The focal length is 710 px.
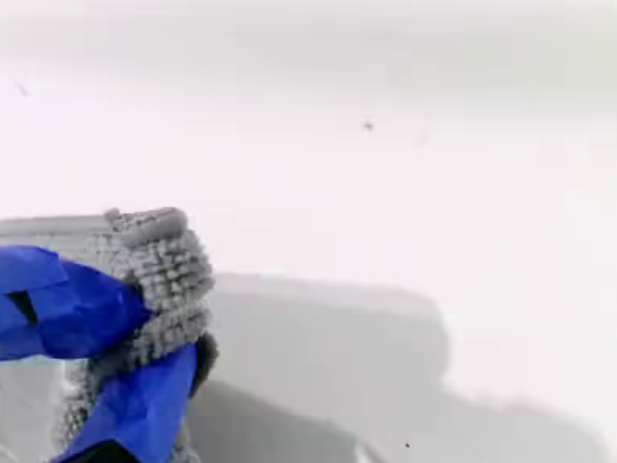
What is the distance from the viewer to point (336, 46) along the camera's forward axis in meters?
0.17

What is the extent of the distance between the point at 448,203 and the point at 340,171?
26 mm

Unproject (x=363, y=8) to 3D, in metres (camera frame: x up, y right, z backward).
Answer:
(0.051, 0.012, -0.168)

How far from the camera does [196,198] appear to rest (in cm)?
18.3

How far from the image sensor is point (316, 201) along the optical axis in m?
0.17

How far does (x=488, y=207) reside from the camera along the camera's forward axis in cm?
15.3

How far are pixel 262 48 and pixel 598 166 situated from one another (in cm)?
8.2

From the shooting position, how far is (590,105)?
0.482 feet

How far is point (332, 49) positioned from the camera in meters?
0.17

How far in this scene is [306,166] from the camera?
0.561ft

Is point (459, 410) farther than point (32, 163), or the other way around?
point (32, 163)

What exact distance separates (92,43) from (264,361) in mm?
104

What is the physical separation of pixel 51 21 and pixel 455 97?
124 millimetres

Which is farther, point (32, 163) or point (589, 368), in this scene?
point (32, 163)

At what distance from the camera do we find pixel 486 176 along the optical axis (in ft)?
0.51

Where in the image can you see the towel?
[158, 274]

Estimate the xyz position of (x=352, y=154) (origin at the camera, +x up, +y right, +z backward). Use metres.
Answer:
(0.018, 0.010, -0.166)
